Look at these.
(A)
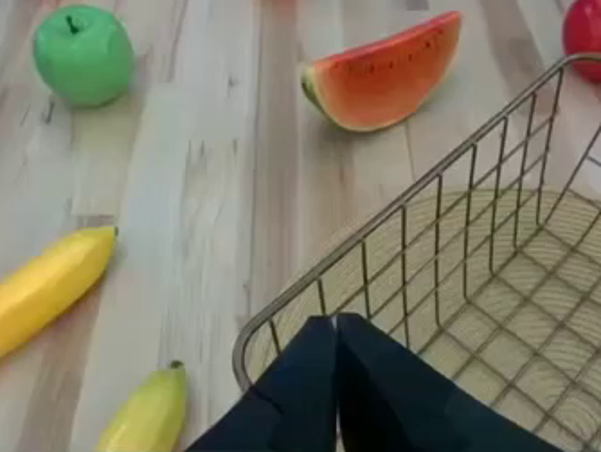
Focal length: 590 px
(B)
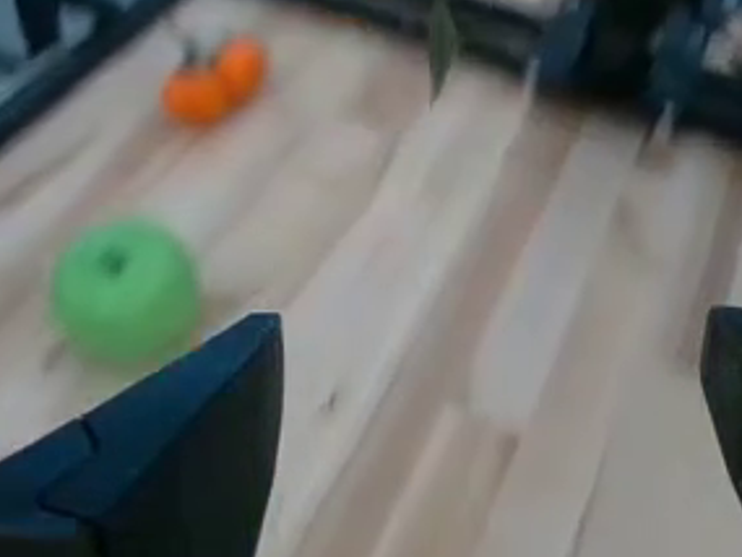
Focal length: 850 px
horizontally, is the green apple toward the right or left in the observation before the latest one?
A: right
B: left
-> B
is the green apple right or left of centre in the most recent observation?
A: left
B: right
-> A
